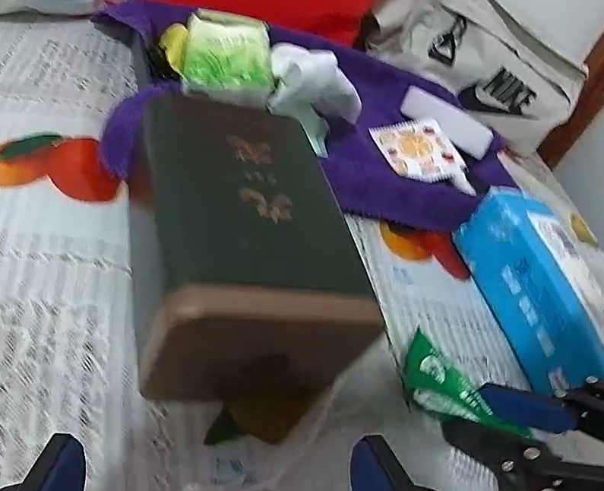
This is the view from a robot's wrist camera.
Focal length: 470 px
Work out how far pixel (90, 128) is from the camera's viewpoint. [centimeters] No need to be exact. 25 centimeters, roughly.
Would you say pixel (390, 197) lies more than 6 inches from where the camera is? yes
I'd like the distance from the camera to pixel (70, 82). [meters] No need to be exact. About 0.28 meters from the camera.
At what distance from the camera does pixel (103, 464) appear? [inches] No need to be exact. Its depth is about 5 inches.
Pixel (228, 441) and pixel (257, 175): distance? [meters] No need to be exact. The distance is about 0.10 meters.
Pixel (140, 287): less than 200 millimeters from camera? yes
